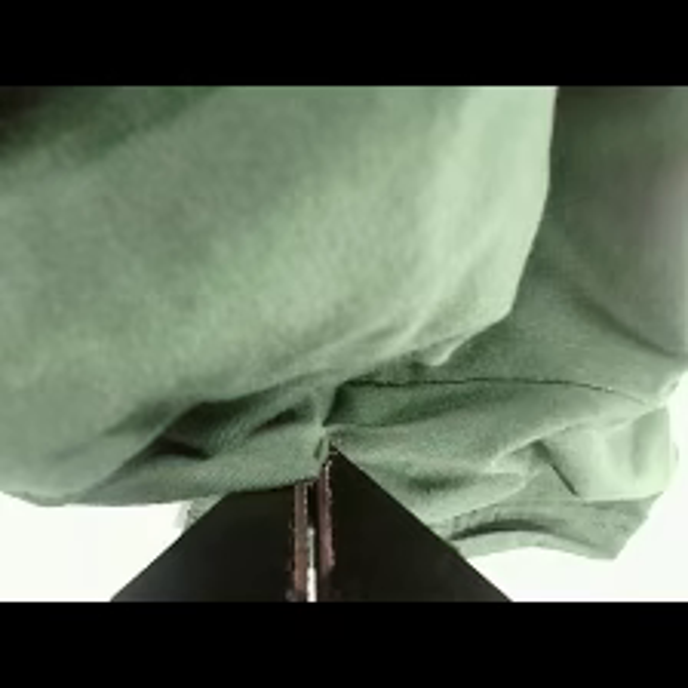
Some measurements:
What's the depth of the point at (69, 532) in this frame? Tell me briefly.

0.165 m, roughly.

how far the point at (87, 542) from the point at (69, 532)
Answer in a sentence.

It's about 0.005 m.

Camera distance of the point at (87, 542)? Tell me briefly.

Approximately 0.168 m.

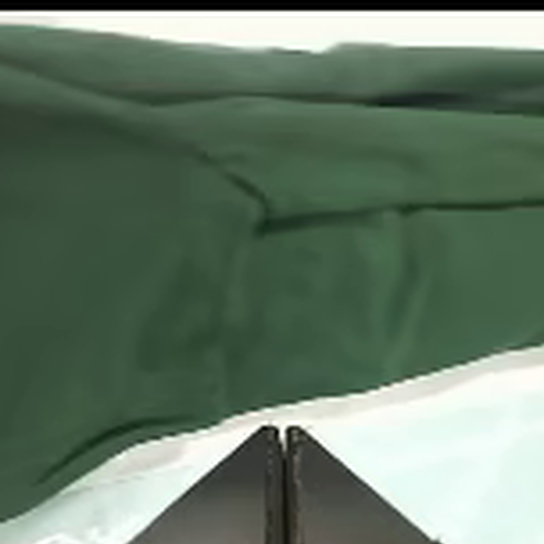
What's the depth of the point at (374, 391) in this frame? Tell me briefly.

0.374 m, roughly.

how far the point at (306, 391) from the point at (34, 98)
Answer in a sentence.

It's about 0.151 m.

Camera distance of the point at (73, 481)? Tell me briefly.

Approximately 0.300 m.

